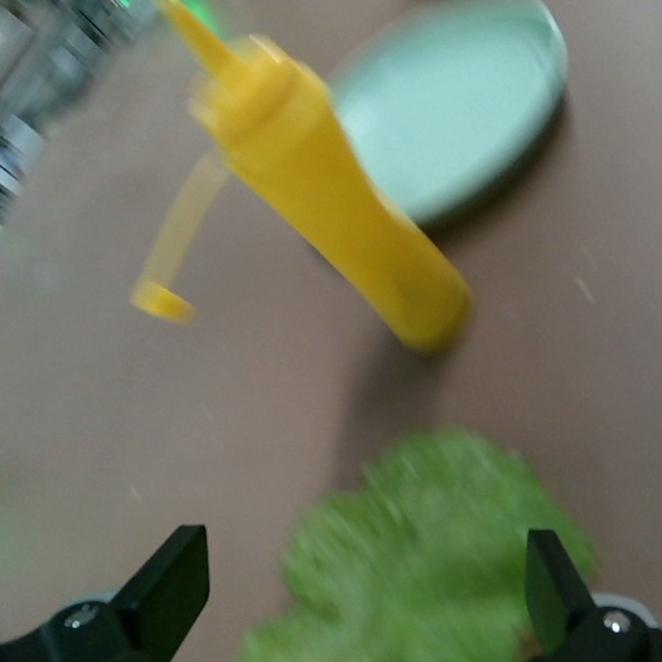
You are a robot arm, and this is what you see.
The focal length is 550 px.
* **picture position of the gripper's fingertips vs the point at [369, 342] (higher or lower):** lower
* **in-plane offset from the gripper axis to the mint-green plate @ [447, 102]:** 0.040 meters right; 0.197 meters up
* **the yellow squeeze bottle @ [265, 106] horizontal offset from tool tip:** 0.035 meters left
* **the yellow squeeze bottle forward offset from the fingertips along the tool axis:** 0.026 meters
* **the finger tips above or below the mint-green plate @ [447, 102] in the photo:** below
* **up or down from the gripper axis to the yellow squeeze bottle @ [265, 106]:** up
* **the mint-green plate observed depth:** 0.372 meters
